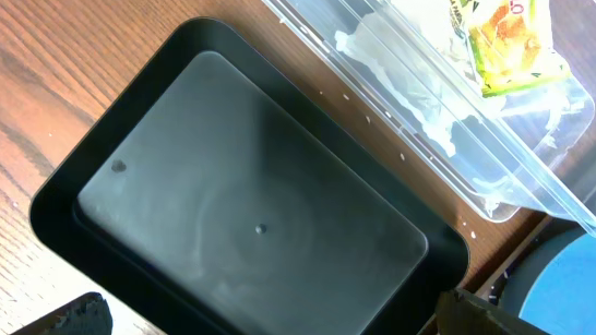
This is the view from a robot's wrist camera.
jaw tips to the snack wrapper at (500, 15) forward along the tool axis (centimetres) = 19.6
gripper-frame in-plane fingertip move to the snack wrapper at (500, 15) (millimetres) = 157 to the right, 71 up
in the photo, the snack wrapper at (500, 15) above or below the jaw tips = above
